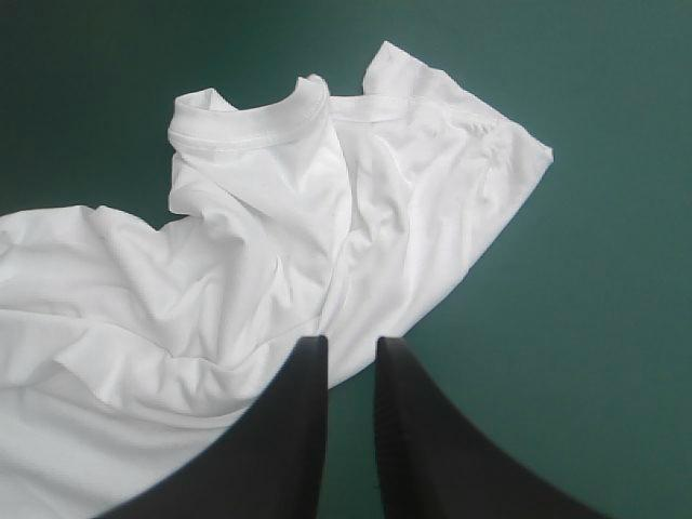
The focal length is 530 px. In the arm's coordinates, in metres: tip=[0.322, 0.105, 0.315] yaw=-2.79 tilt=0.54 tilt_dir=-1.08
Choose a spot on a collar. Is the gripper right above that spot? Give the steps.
Collar: at (250, 120)
Spot straight below the gripper: (374, 345)
Error right in the image: about -0.087 m
Error up in the image: about 0.150 m
Image right, in the arm's axes = (cos(yaw), sin(yaw)) = (cos(-2.79), sin(-2.79)) = (-0.939, -0.344)
Image up, in the arm's axes = (-sin(yaw), cos(yaw)) = (0.344, -0.939)
Move = error right * image right + error up * image up = -0.087 * (-0.939, -0.344) + 0.150 * (0.344, -0.939) = (0.133, -0.111) m
New position = tip + move = (0.322, 0.105) + (0.133, -0.111) = (0.455, -0.006) m
Distance to move = sqrt(0.133^2 + (-0.111)^2) = 0.173 m
Lined up (within 0.02 m)? 0.173 >= 0.02, so no
